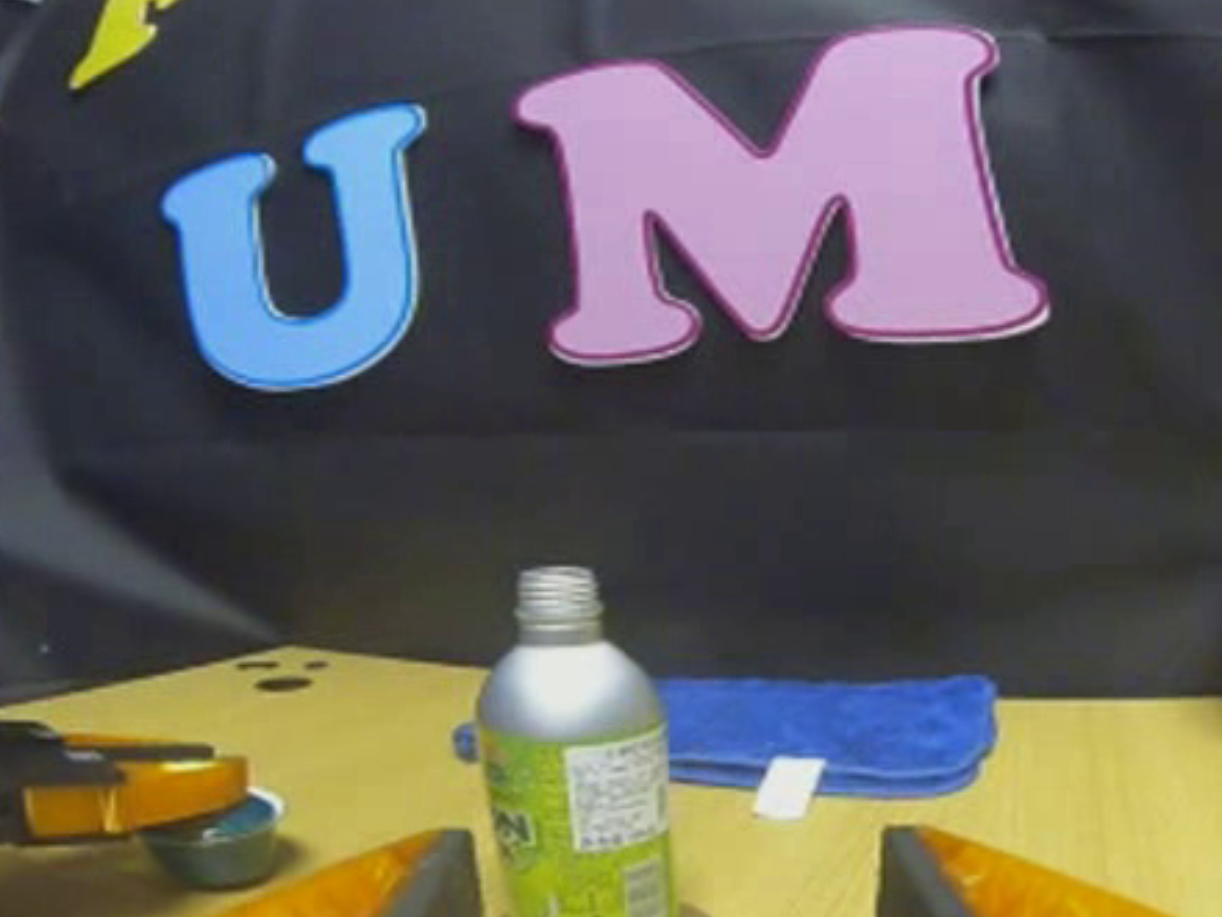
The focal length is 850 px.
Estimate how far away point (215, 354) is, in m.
0.70
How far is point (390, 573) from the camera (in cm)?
74.9
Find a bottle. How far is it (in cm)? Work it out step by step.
Pixel: (565, 715)
Edge pixels: (484, 779), (666, 761)
Size in the image = sqrt((666 - 484)^2 + (779 - 761)^2) = 183 px
Actual size: about 6.3 cm
Distance = focal length * actual size / size in the image = 850 * 6.3 / 183 = 29.3 cm
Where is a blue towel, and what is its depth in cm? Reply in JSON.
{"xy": [898, 729], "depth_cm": 52.6}
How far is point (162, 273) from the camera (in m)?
0.68
